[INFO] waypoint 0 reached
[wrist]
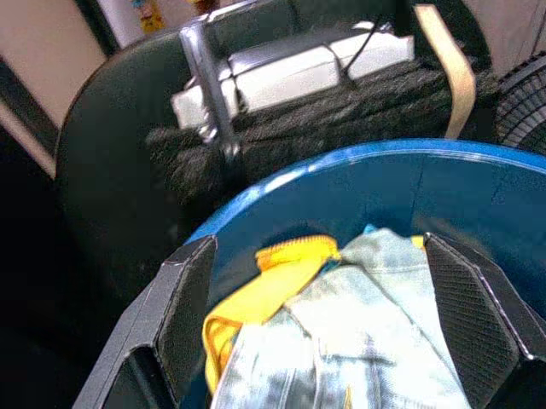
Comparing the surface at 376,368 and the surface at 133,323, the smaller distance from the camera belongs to the surface at 133,323.
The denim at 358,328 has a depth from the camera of 24 centimeters.
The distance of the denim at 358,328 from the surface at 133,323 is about 20 centimeters.
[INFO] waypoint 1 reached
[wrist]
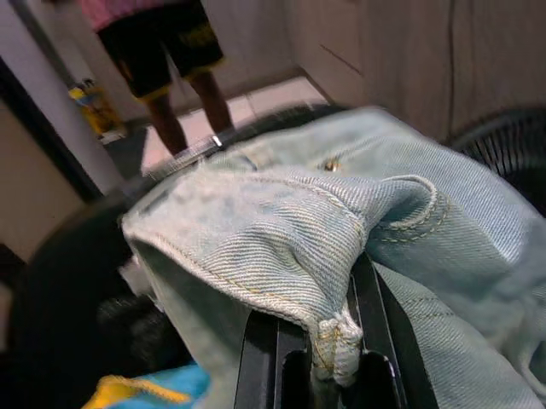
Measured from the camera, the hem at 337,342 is 7 centimeters away.
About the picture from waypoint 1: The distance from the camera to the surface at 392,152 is 15 centimeters.
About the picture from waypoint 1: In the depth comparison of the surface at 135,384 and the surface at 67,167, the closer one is the surface at 135,384.
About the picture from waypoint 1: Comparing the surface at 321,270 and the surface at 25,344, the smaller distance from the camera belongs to the surface at 321,270.
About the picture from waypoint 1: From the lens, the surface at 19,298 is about 27 centimeters away.
